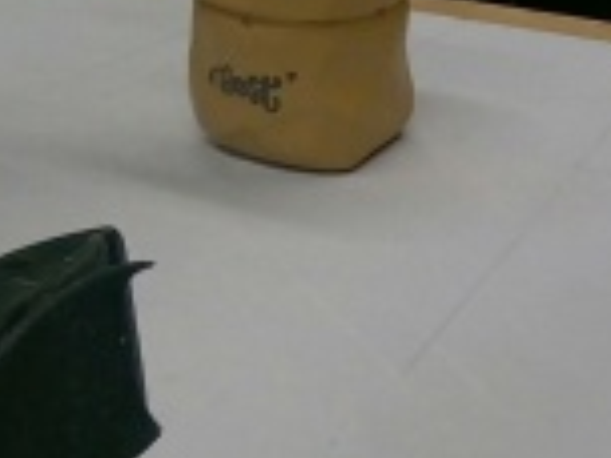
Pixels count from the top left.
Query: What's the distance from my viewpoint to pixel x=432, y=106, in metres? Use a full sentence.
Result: The range from the camera to pixel x=432, y=106 is 0.381 m.
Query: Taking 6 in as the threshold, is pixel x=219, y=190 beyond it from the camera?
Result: Yes
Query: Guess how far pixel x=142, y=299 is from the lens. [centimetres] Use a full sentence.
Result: The depth of pixel x=142, y=299 is 26.9 cm.
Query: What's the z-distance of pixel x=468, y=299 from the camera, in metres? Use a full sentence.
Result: Measured from the camera, pixel x=468, y=299 is 0.254 m away.
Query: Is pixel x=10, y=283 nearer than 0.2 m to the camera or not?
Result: Yes
